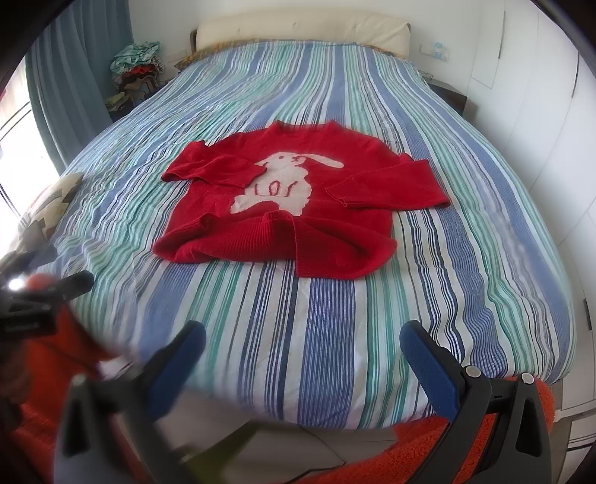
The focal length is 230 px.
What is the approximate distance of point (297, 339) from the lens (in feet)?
0.732

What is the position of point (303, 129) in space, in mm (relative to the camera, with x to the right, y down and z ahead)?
(7, -297, 473)

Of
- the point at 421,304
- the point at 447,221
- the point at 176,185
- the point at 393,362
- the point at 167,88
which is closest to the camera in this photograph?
the point at 393,362

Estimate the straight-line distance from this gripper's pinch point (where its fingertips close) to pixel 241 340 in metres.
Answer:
0.120

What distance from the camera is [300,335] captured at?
0.225 meters

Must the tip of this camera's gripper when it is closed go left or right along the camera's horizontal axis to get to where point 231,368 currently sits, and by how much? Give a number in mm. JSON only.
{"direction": "left", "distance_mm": 70}

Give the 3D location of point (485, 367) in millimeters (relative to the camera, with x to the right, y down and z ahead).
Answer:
(202, 118, 171)

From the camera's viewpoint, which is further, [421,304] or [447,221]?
[447,221]

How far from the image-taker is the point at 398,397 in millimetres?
189

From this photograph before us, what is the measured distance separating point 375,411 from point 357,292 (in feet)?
0.440

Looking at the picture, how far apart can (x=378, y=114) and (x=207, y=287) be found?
0.631 metres

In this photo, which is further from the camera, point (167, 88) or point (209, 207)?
point (167, 88)

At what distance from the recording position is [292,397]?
0.640 feet

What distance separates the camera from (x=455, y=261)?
272 mm

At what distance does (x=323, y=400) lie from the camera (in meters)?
0.193

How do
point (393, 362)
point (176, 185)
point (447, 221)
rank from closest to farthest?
1. point (393, 362)
2. point (447, 221)
3. point (176, 185)

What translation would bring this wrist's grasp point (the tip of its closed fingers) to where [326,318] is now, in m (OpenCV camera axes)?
(0.027, 0.026, 0.106)

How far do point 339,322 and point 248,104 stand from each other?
76.6 centimetres

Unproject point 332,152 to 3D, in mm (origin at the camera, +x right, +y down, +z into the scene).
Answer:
(64, -208, 415)

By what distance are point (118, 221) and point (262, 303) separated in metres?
0.363

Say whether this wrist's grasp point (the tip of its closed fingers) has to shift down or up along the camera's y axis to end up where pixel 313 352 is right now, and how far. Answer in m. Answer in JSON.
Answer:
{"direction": "down", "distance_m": 0.056}

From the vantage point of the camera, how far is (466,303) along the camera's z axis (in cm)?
23.2

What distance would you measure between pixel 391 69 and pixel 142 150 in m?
1.390

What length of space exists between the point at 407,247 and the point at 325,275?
12.4 centimetres

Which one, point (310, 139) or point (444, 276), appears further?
point (310, 139)

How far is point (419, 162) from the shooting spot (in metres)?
0.373

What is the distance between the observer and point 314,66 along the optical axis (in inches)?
39.78
